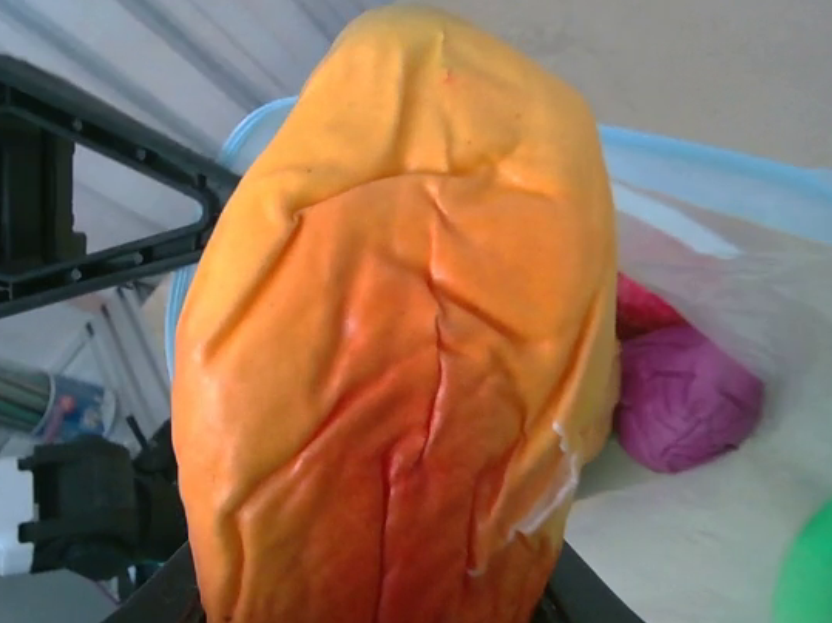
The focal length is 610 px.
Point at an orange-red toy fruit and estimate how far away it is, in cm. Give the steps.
Position in the image: (389, 361)
Edges: (176, 345), (616, 345)
Apparent span = 616 - 176 = 440 px
Real span ≈ 5.4 cm
Distance = focal length × real span / apparent span = 610 × 5.4 / 440 = 7.5 cm
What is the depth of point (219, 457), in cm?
6.7
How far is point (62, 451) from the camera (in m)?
0.416
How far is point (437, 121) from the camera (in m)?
0.074
